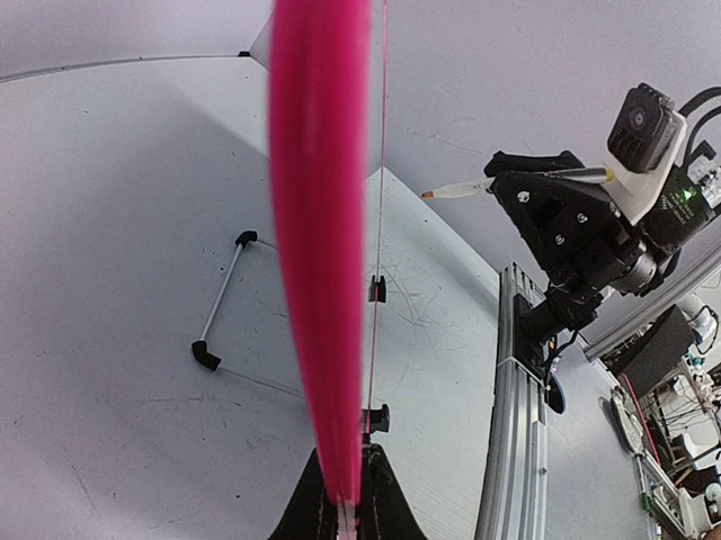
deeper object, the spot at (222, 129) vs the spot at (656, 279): the spot at (222, 129)
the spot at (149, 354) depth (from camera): 9.5 inches
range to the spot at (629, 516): 18.7 inches
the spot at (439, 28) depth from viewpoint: 24.3 inches
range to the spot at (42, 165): 10.5 inches
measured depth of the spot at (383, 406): 12.8 inches
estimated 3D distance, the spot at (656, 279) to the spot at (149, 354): 17.1 inches
